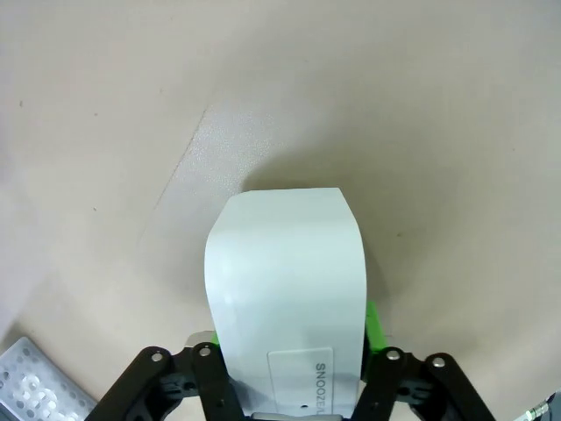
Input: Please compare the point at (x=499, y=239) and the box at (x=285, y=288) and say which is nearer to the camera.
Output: Of the point at (x=499, y=239) and the box at (x=285, y=288), the one in front from the camera's view is the box at (x=285, y=288).
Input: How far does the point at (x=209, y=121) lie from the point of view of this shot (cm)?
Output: From where the picture was taken, the point at (x=209, y=121) is about 13.5 centimeters away.
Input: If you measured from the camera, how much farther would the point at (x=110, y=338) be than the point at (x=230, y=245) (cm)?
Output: The point at (x=110, y=338) sits deeper in the scene than the point at (x=230, y=245), by 11.0 centimeters.
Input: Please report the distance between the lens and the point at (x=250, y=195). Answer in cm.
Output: In this image, the depth of the point at (x=250, y=195) is roughly 11.4 centimeters.
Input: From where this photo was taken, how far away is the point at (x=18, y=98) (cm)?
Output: In camera coordinates, the point at (x=18, y=98) has a depth of 13.3 centimeters.
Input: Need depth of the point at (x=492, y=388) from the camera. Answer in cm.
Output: From the lens, the point at (x=492, y=388) is about 19.5 centimeters away.
